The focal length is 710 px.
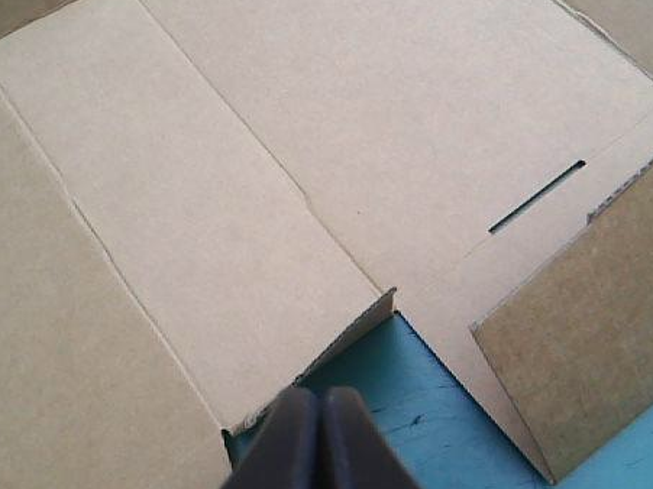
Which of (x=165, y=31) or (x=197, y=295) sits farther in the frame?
(x=165, y=31)

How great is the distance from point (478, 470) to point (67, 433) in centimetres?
19.5

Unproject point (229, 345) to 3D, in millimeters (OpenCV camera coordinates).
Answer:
(-48, 50, 352)

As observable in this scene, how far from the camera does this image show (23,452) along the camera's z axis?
0.34m

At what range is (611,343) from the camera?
27.6cm

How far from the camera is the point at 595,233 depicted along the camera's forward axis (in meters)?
0.26

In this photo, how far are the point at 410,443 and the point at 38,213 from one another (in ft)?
0.76

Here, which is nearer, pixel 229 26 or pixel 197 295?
pixel 197 295

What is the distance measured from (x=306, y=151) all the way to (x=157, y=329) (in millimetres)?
123

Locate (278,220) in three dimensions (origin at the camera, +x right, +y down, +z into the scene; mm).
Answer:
(-25, -13, 374)

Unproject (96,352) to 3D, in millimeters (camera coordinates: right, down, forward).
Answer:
(-116, 54, 358)

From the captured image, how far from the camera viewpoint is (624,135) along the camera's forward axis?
1.201ft

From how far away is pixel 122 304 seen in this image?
1.200 feet

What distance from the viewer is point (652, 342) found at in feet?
0.94

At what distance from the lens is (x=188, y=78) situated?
1.360 feet

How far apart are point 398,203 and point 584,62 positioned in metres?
0.12

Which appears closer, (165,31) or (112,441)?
(112,441)

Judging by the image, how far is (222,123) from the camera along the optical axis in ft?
1.31

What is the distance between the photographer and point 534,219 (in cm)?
35.7

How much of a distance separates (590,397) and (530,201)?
0.370ft

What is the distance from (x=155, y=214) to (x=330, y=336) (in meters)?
0.12
